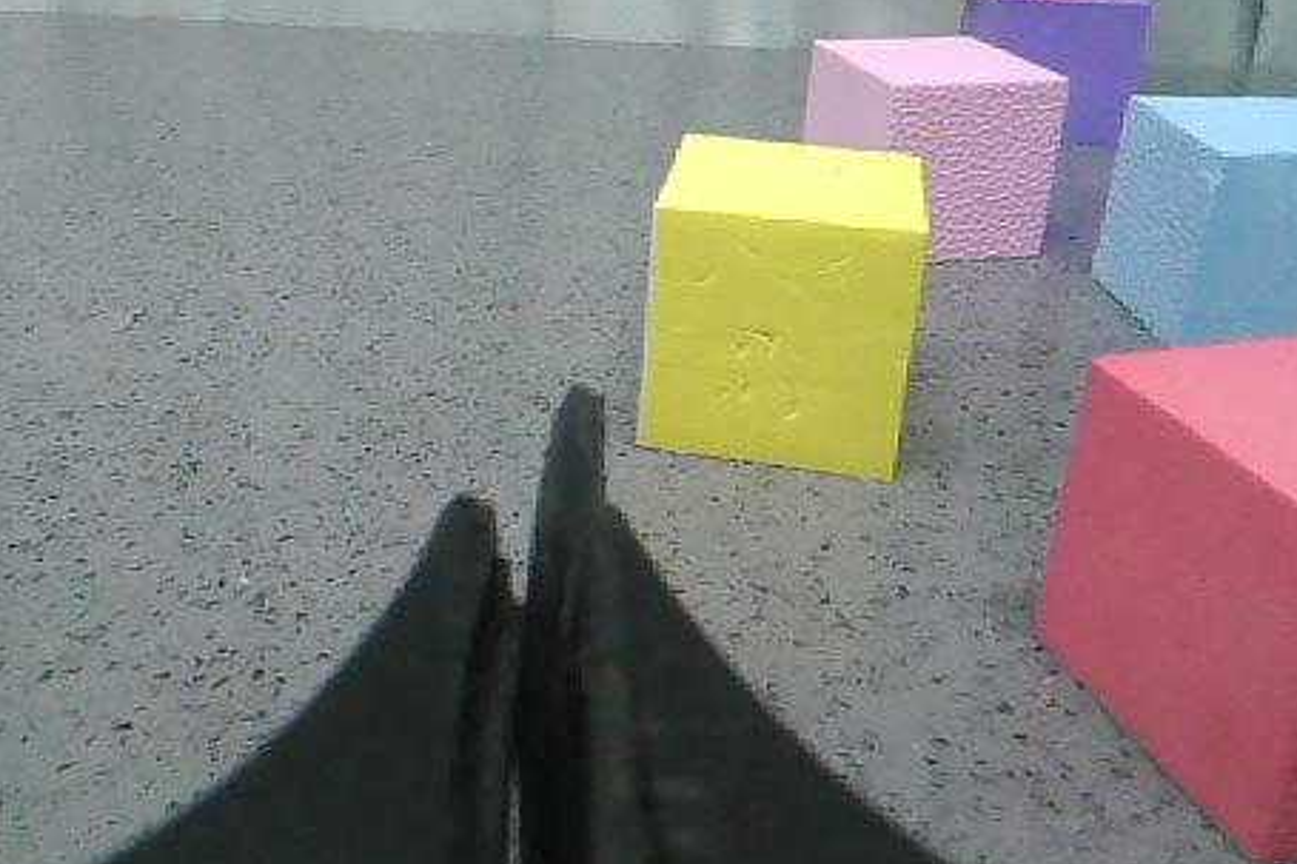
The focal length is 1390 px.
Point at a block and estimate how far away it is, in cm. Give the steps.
Location: (1249, 568)
Edge pixels: (1248, 343), (1248, 854)
Span in the image = 854 - 343 = 511 px
Actual span ≈ 8.6 cm
Distance = focal length · actual span / span in the image = 1390 · 8.6 / 511 = 23.4 cm
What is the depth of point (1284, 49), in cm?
73.7
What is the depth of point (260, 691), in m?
0.246
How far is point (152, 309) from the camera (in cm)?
40.0
